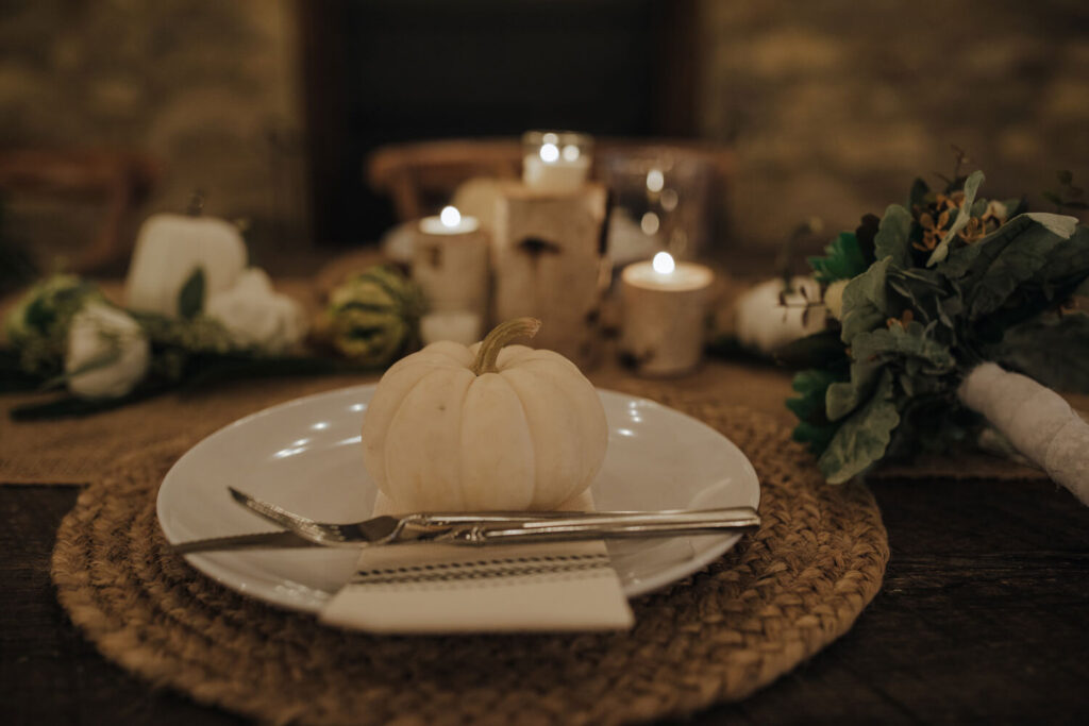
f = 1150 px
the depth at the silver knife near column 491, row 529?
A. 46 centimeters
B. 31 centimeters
A. 46 centimeters
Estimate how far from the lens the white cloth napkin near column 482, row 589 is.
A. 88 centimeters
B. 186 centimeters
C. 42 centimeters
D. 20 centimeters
C. 42 centimeters
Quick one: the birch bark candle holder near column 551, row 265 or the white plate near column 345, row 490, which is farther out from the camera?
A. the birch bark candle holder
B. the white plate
A. the birch bark candle holder
